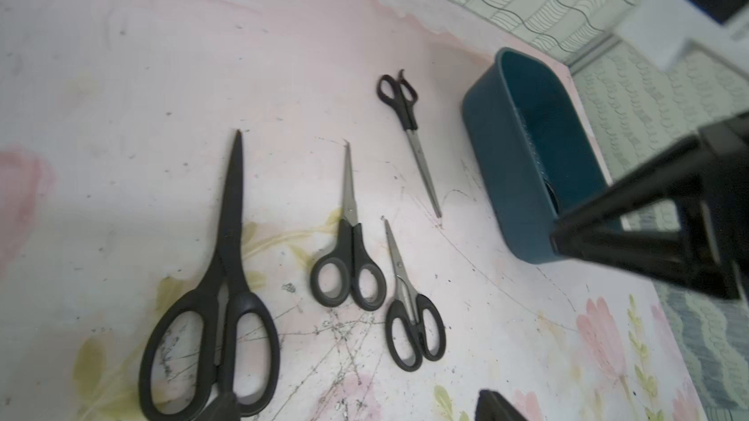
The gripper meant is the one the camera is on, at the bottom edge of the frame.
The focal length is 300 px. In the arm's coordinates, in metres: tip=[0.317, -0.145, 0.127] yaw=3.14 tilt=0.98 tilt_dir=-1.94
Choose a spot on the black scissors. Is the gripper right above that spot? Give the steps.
Black scissors: pixel (197, 301)
Spot straight below the gripper: (274, 398)
Error right in the picture ≈ -0.050 m
Error up in the picture ≈ 0.046 m
Picture right, in the arm's axes = (cos(yaw), sin(yaw)) = (cos(3.14), sin(3.14)) = (-1.000, 0.002)
Picture up, in the arm's axes = (-sin(yaw), cos(yaw)) = (-0.002, -1.000)
Move = error right · picture right + error up · picture up = -0.050 · (-1.000, 0.002) + 0.046 · (-0.002, -1.000) = (0.050, -0.046) m
Goal = tip + move = (0.317, -0.145) + (0.050, -0.046) = (0.367, -0.191) m
Distance to move = √(0.050² + (-0.046)²) = 0.068 m
Lined up (within 0.02 m)? 0.068 ≥ 0.02, so no
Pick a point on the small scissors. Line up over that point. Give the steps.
Small scissors: pixel (421, 304)
Spot straight below the gripper: (274, 398)
Error right in the picture ≈ 0.118 m
Error up in the picture ≈ 0.064 m
Picture right, in the arm's axes = (cos(yaw), sin(yaw)) = (cos(3.14), sin(3.14)) = (-1.000, 0.002)
Picture up, in the arm's axes = (-sin(yaw), cos(yaw)) = (-0.002, -1.000)
Move = error right · picture right + error up · picture up = 0.118 · (-1.000, 0.002) + 0.064 · (-0.002, -1.000) = (-0.118, -0.064) m
Goal = tip + move = (0.317, -0.145) + (-0.118, -0.064) = (0.199, -0.209) m
Distance to move = √((-0.118)² + (-0.064)²) = 0.134 m
Already lined up (within 0.02 m)? 0.134 ≥ 0.02, so no
